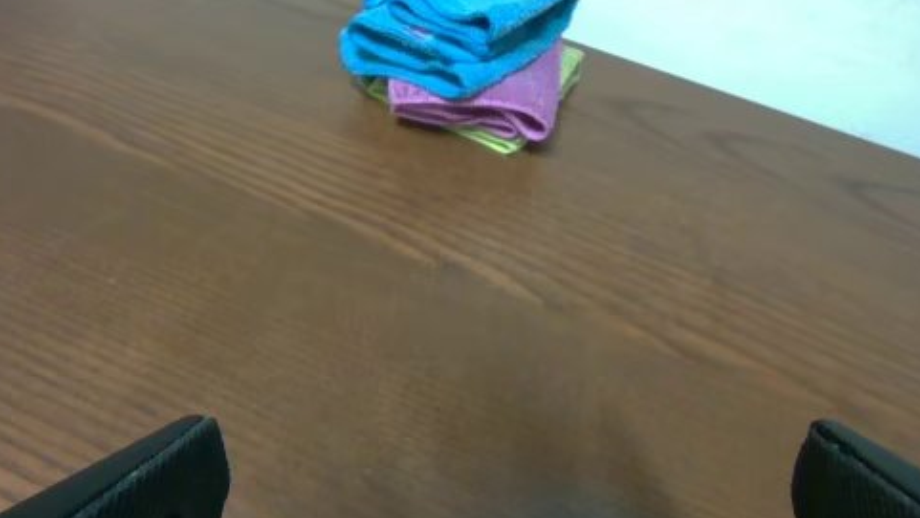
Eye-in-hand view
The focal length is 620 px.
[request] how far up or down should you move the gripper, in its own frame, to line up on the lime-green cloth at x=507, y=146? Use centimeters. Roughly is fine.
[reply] 6 cm down.
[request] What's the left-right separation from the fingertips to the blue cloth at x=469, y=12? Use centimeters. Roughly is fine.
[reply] 2 cm to the left.
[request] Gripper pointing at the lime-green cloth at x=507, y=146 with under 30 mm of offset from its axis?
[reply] Nope.
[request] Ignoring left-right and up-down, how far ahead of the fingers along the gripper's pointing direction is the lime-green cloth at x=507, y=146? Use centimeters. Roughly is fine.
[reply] 33 cm.
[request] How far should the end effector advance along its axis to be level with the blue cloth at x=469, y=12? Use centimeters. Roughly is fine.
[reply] 33 cm.
